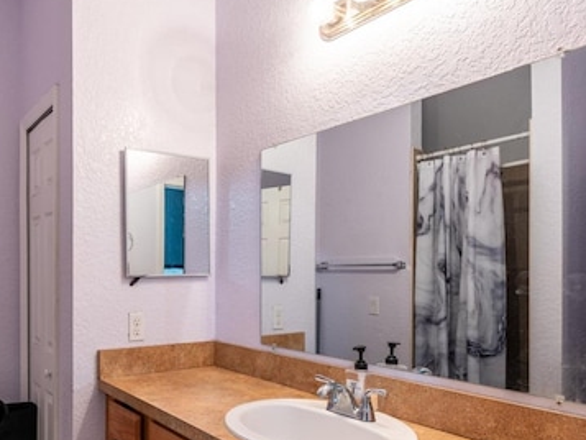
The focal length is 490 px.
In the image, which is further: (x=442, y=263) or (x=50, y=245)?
(x=50, y=245)

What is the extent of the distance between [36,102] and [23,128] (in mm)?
273

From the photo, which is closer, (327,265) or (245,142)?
(327,265)

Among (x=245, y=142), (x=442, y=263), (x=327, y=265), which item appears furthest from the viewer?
(x=245, y=142)

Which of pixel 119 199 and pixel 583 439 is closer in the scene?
pixel 583 439

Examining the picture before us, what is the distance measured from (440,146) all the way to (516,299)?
441 millimetres

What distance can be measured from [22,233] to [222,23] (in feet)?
4.47

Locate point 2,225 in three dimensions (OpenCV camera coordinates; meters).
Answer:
(-1.46, 0.02, 2.25)

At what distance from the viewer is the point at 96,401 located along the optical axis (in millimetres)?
1649

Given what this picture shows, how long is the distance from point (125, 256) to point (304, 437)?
911mm

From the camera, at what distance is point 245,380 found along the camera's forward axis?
5.81 ft

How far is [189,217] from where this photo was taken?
6.48 ft

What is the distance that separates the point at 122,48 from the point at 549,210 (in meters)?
1.51

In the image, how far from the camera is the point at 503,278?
1271 millimetres

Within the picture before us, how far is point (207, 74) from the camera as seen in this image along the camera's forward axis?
2126mm

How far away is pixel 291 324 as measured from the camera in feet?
5.75

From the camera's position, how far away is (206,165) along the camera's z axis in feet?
6.77

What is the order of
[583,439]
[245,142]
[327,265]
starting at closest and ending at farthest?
[583,439]
[327,265]
[245,142]

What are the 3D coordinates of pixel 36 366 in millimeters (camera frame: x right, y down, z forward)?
(-1156, 661, 1999)

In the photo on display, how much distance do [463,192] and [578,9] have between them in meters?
0.44

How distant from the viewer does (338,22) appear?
1.65m

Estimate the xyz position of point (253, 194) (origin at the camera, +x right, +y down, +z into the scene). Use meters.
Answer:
(-0.16, -0.10, 1.94)

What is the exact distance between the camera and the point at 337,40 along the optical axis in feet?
5.58
